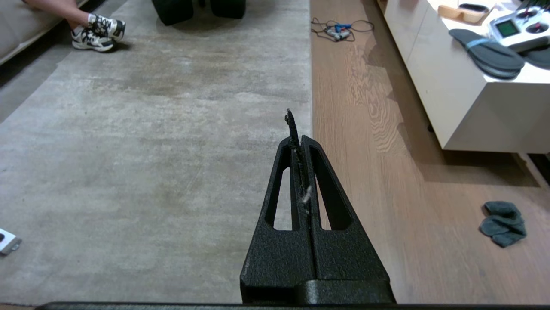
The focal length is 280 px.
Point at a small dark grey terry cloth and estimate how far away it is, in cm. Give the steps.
Location: (503, 225)
Endpoints: (491, 201), (510, 244)
Apparent size = √((510 − 491)² + (244 − 201)²) = 47 px
Actual size ≈ 14.9 cm
Distance = focal length × actual size / apparent size = 280 × 14.9 / 47 = 88.8 cm
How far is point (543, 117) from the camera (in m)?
0.887
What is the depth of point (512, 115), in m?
0.883
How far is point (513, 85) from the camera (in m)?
0.803
